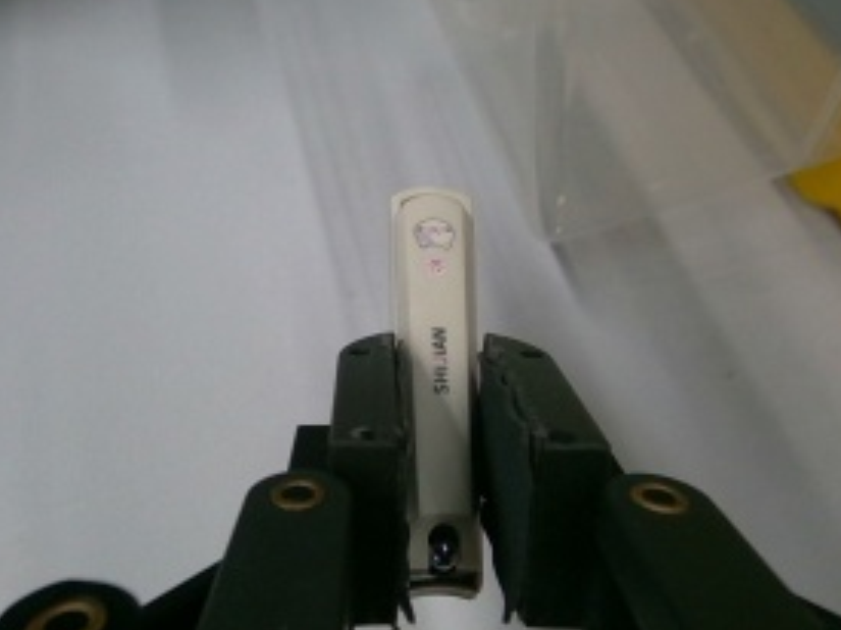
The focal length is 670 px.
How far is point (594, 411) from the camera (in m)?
0.17
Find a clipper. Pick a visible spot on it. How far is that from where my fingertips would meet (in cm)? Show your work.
Where the fingertips would meet: pixel (424, 378), depth ≈ 11.2 cm
Clipper: pixel (432, 267), depth ≈ 9.5 cm
Forward = object depth - fingertip depth = 9.5 - 11.2 = -1.7 cm
Right of the fingertips ≈ 0.0 cm
Down from the fingertips ≈ -1.7 cm
Distance = sqrt(forward^2 + right^2 + down^2) = sqrt((-1.7)^2 + 0.0^2 + (-1.7)^2) = 2.4 cm
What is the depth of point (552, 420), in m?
0.07
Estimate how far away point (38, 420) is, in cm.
19.8
